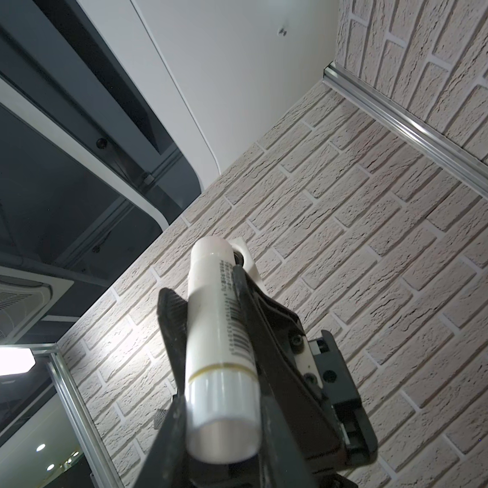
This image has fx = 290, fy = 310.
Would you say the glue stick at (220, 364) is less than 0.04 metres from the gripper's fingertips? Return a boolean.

True

